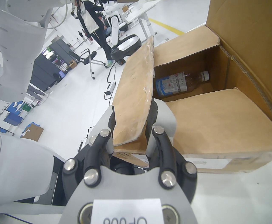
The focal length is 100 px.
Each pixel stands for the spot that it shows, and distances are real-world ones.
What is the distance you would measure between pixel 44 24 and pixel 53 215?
2.189ft

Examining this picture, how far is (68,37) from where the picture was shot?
505.1 centimetres

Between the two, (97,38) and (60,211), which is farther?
(97,38)

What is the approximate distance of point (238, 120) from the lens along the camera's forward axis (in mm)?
114

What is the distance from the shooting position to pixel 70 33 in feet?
16.419

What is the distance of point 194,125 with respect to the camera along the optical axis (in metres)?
0.140

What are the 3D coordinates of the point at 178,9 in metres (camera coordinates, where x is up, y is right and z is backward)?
(2.749, 1.260, -2.609)

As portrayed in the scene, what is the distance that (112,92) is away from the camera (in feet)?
5.777

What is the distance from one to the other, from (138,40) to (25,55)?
7.216 feet

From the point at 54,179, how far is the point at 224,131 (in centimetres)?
73.8

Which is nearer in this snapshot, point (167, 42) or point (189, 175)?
point (189, 175)

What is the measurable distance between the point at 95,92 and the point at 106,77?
42.2cm

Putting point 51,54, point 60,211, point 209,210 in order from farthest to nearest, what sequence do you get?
point 51,54 → point 60,211 → point 209,210

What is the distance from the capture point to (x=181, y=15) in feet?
7.413

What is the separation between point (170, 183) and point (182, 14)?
3437mm

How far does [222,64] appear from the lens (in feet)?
0.694

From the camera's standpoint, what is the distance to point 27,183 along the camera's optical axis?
0.911 feet

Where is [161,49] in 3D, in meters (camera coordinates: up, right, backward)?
(0.153, 0.076, -0.260)

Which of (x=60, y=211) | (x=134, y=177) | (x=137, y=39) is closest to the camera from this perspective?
(x=134, y=177)

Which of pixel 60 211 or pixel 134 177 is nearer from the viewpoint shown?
pixel 134 177

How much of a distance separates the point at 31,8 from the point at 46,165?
463mm

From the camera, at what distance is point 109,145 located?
0.278ft

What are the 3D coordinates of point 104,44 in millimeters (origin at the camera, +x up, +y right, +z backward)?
(1492, -671, -2326)
